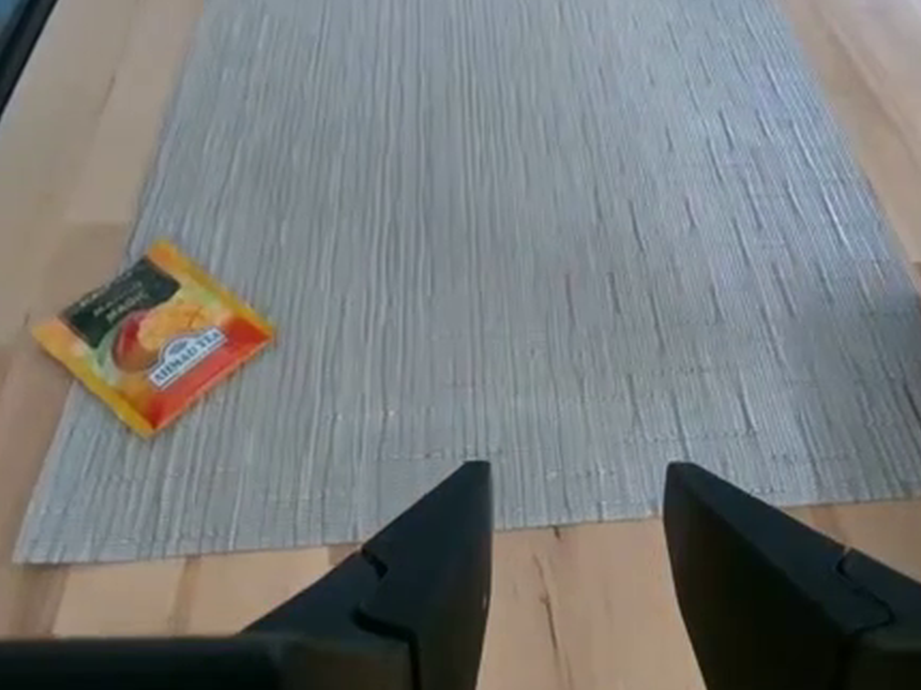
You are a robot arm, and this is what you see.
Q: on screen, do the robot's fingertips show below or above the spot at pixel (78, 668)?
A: above
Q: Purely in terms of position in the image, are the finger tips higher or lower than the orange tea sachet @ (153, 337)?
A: lower
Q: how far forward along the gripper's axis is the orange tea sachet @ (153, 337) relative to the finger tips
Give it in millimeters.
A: 172 millimeters
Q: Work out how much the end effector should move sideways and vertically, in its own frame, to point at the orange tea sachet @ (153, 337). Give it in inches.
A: left 6.4 inches / down 1.2 inches
